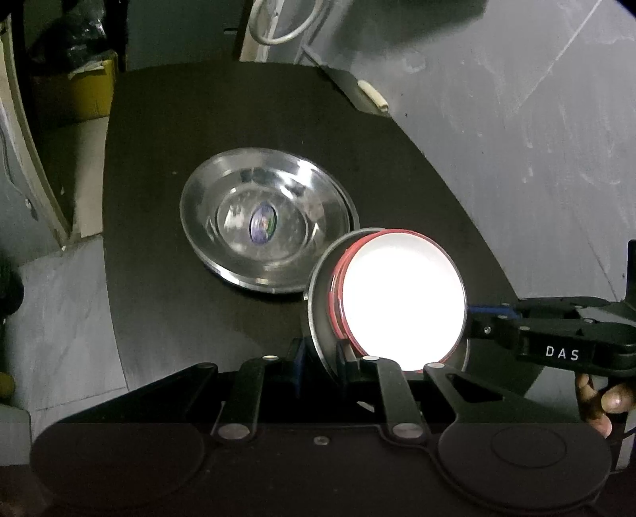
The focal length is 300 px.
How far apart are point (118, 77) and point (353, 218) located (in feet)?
1.553

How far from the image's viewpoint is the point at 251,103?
0.386 meters

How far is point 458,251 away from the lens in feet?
1.222

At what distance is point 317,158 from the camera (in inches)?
14.33

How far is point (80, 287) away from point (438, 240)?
1.128 meters

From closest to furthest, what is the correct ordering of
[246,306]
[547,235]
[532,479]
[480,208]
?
[532,479] < [246,306] < [547,235] < [480,208]

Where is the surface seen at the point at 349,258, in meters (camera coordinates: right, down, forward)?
(0.017, -0.008, 0.164)

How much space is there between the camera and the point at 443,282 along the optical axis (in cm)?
17.0

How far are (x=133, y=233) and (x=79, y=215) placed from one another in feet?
3.645

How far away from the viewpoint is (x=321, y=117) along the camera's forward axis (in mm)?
419

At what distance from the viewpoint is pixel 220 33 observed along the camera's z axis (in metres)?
0.808

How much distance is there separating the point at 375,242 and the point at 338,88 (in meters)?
0.477

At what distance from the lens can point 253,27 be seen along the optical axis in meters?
0.481

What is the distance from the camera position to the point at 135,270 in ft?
0.731

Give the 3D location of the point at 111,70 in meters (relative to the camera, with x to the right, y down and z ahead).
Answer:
(-1.065, -1.038, 0.959)

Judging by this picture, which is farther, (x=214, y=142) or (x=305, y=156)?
(x=305, y=156)

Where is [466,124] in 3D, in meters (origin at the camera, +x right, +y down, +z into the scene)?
(0.230, -0.234, 0.380)

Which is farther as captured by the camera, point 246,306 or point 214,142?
point 214,142

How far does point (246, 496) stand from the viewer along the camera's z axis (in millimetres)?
40

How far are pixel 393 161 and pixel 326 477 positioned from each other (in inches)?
17.52

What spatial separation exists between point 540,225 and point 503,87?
0.206 meters

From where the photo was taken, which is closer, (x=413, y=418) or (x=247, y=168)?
(x=413, y=418)

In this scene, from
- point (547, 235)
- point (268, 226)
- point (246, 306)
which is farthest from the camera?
point (547, 235)
